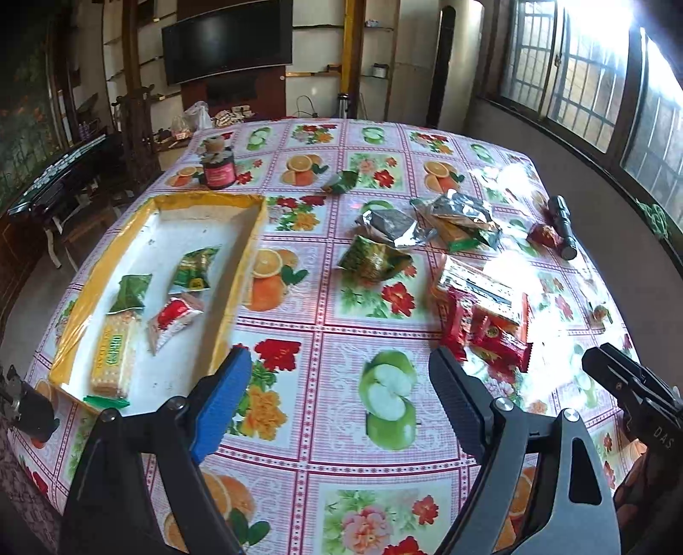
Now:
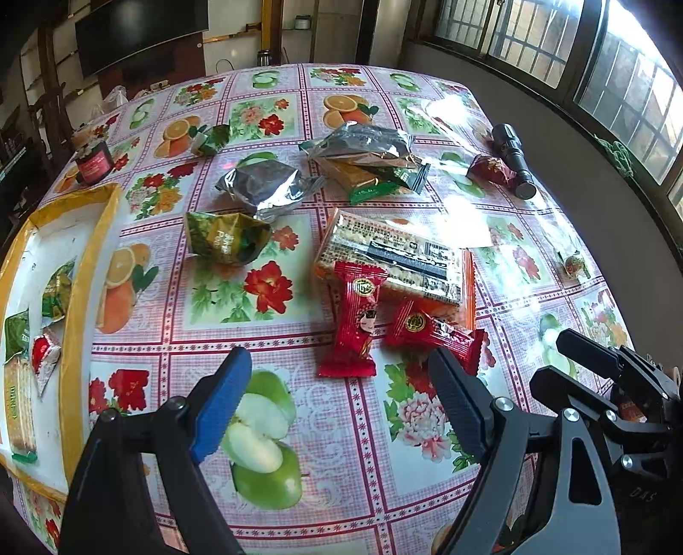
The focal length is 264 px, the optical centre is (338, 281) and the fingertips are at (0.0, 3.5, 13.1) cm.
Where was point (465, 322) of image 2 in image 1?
[521, 337]
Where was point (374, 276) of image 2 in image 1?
[471, 299]
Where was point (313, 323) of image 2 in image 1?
[428, 325]
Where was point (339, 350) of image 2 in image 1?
[447, 343]
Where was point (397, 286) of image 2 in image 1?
[482, 307]
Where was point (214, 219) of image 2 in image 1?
[372, 244]
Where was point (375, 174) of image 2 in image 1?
[465, 232]
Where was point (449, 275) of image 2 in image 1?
[513, 306]
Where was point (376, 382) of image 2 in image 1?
[466, 367]
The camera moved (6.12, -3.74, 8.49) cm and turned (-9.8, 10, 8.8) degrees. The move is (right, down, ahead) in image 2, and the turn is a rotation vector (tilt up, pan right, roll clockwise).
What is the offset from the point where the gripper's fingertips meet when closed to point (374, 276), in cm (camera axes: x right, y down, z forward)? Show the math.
Match in image 1: (471, 299)
Lens distortion: too large to triangulate
Depth: about 16.2 cm
Right of the camera = (x - centre x) * depth / focal length = (374 - 338) * 16.2 / 264 = 2.2 cm
Down from the camera = (y - centre y) * depth / focal length = (276 - 281) * 16.2 / 264 = -0.3 cm
From the fingertips = (right, down, depth) - fingertips = (2.2, -0.3, 16.2) - (0.0, 3.5, 13.1) = (2.2, -3.8, 3.1) cm
Between the fingers? no
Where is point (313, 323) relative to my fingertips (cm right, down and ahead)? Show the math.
Match in image 1: (428, 325)
Lens distortion: too large to triangulate
Depth: about 16.7 cm
Right of the camera = (x - centre x) * depth / focal length = (313 - 338) * 16.7 / 264 = -1.6 cm
Down from the camera = (y - centre y) * depth / focal length = (323 - 281) * 16.7 / 264 = 2.7 cm
From the fingertips = (right, down, depth) - fingertips = (-1.6, 2.7, 16.7) - (0.0, 3.5, 13.1) = (-1.6, -0.8, 3.6) cm
Between the fingers? no
